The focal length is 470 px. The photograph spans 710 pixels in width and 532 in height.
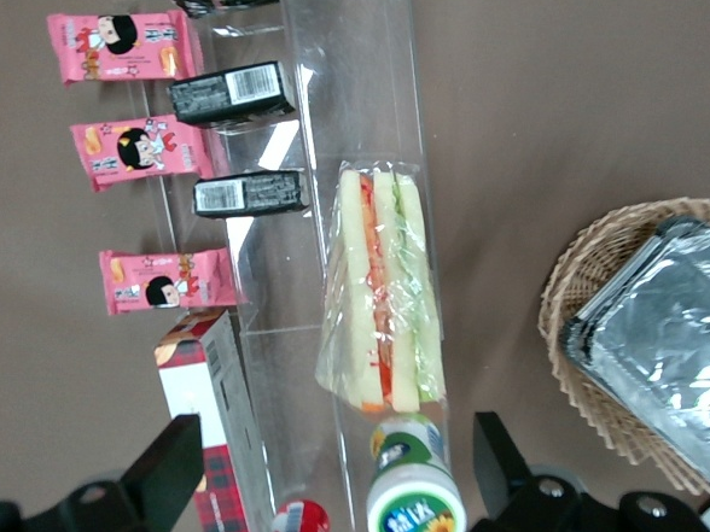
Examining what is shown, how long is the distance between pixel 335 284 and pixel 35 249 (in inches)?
14.64

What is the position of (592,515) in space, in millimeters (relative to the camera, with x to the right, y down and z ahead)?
(48, 51, 93)

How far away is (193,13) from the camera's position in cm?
32.7

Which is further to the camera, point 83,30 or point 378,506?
point 83,30

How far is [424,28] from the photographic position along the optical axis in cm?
41.6

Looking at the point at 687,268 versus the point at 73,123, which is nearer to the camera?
the point at 687,268

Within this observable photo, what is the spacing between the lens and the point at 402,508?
0.256m

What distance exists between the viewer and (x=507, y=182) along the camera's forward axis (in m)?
0.441

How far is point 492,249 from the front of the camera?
0.456 meters

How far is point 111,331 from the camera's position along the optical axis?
492 millimetres

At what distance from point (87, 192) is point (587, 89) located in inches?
19.29

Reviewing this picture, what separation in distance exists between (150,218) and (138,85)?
126mm

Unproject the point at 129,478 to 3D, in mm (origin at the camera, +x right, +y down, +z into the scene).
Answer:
(-52, 49, 109)

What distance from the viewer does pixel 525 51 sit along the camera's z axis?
0.415 m

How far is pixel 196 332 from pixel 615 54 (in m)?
0.445

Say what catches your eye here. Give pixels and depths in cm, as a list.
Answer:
- yoghurt bottles (414, 498): 25.5 cm
- sandwich (384, 293): 24.5 cm

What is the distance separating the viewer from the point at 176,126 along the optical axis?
38.1 centimetres

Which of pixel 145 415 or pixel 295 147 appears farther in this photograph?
pixel 145 415
